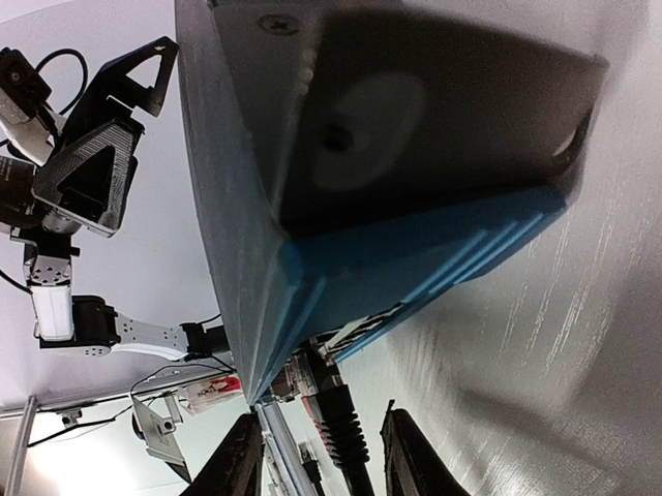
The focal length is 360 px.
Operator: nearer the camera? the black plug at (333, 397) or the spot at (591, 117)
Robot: spot at (591, 117)
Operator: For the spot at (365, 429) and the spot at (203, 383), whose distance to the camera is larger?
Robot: spot at (203, 383)
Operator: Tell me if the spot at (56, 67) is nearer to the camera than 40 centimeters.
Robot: no
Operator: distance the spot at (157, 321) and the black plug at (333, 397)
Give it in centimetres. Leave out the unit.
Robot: 92.9
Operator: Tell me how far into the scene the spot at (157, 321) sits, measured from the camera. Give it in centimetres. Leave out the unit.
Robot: 88.1
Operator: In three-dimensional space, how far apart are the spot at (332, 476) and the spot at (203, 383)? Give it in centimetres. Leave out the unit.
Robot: 83.4
